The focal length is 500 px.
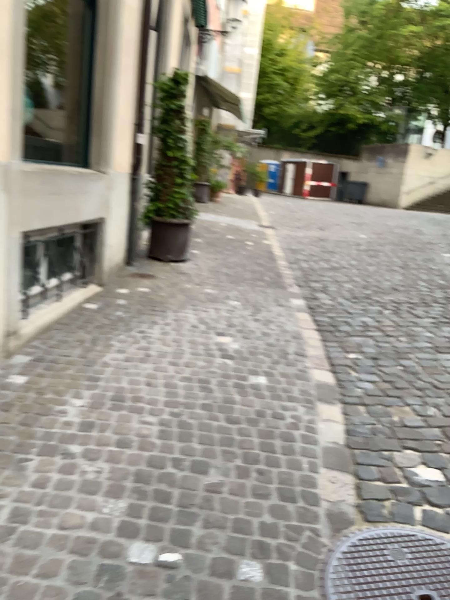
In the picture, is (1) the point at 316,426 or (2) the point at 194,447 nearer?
(2) the point at 194,447

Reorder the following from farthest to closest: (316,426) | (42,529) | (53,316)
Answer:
1. (53,316)
2. (316,426)
3. (42,529)

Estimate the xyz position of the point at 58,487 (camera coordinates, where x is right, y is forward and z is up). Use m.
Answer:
(-0.69, 2.07, -0.78)

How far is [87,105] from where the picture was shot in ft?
14.6

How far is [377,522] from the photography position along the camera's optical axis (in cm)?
211

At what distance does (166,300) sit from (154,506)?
2.73m

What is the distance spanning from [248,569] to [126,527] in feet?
1.58

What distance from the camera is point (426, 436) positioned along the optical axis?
2.74 metres

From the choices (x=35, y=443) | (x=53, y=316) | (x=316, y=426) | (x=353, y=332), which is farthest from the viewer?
(x=353, y=332)

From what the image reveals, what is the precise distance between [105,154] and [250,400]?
8.83ft

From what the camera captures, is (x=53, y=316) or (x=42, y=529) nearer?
(x=42, y=529)

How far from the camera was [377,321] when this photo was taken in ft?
15.1

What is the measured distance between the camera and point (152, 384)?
301 centimetres

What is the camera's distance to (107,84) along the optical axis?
4.27 m

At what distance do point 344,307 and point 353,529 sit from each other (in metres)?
3.11

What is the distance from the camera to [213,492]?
2.16 m

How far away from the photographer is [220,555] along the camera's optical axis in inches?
72.2

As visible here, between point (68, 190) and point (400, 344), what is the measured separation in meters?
2.82

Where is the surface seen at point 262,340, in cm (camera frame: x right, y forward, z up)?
(29, 394, -33)

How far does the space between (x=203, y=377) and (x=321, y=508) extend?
4.05 ft

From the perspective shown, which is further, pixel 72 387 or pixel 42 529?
pixel 72 387

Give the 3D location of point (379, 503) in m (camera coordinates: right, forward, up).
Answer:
(0.68, 2.22, -0.91)

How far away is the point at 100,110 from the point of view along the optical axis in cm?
432
